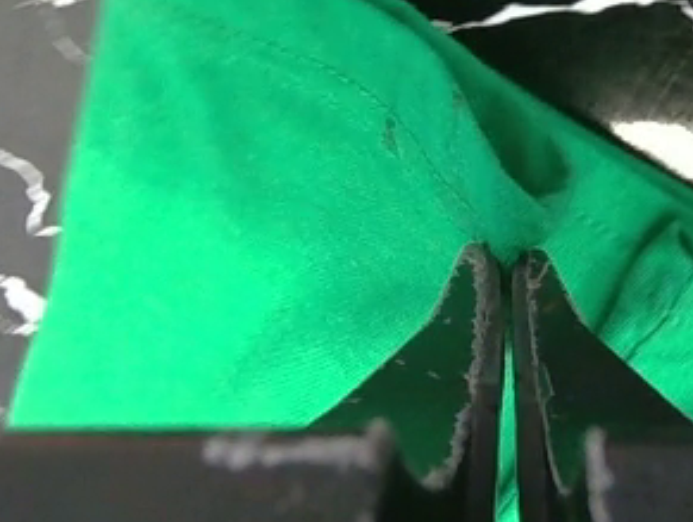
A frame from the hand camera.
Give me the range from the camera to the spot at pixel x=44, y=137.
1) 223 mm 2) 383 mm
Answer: 1
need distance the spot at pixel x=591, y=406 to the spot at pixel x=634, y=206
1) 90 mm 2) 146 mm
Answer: 1
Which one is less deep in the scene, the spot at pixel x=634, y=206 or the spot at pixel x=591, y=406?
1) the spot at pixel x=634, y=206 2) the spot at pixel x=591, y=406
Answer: 2
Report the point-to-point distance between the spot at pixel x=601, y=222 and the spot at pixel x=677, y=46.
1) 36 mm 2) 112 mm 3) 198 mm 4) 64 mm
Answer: 1
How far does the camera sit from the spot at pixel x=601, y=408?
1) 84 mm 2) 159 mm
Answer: 1
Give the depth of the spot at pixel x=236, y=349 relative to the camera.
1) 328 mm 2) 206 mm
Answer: 2
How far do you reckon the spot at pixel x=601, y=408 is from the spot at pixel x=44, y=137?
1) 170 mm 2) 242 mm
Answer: 1
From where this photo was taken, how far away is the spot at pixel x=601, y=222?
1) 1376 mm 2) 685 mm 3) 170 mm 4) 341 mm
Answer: 3
